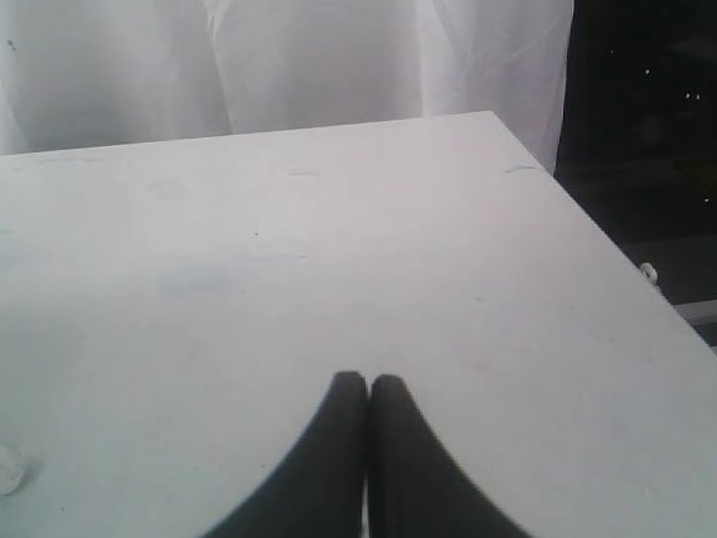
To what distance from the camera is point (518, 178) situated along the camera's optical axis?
56.1 centimetres

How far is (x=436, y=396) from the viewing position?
35.5 centimetres

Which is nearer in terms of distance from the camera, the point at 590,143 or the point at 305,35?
the point at 305,35

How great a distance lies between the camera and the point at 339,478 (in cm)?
8.0

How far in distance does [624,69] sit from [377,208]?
4.790ft

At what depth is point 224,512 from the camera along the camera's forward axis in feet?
1.007

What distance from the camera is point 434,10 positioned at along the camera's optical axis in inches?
28.69

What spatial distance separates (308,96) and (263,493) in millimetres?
739

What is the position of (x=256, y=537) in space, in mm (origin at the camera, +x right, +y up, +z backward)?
(-11, -28, -67)

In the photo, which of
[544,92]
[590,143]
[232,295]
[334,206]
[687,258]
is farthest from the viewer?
[590,143]

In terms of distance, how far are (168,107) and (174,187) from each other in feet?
0.678

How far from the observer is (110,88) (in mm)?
739

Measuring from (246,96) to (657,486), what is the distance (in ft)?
2.066

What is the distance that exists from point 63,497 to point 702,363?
1.161 ft

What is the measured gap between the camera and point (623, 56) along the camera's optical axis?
1681 millimetres

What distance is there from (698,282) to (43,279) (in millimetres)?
1422

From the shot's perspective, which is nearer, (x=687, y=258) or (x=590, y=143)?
(x=687, y=258)

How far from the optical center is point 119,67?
72.6cm

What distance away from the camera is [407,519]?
0.072m

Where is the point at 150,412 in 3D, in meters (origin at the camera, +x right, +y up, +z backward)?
(-0.120, -0.083, -0.364)

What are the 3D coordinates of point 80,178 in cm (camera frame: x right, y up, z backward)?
(-28.1, 9.2, -63.4)

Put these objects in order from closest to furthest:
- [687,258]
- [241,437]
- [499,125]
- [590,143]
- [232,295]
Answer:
[241,437], [232,295], [499,125], [687,258], [590,143]

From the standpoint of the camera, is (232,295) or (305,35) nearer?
(232,295)
